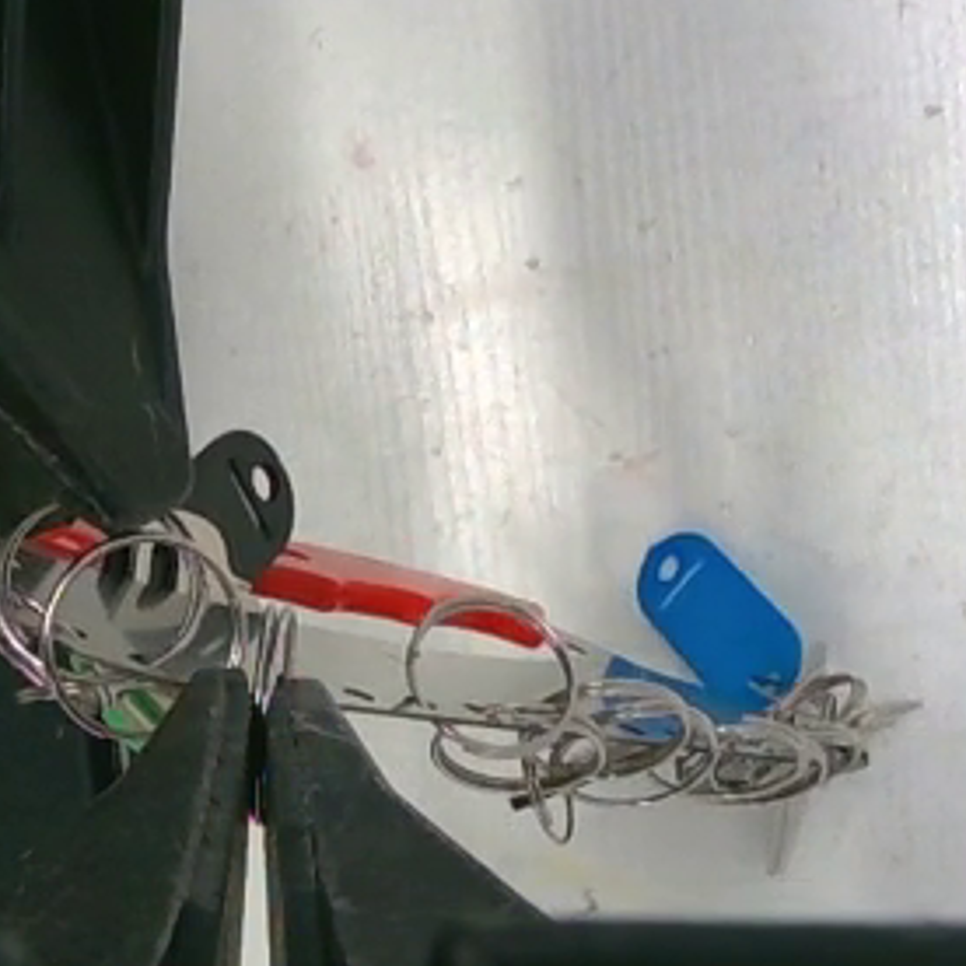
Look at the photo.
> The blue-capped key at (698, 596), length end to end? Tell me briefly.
Maybe 1.7 in.
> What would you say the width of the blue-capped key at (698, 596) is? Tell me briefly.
About 0.9 in, judging by the image.
